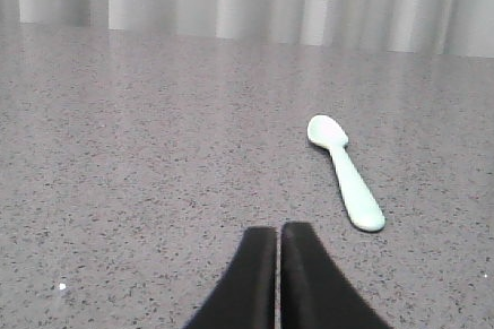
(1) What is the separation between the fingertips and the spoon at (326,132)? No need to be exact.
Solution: 13 in.
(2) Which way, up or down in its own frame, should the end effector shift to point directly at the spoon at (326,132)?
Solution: Down.
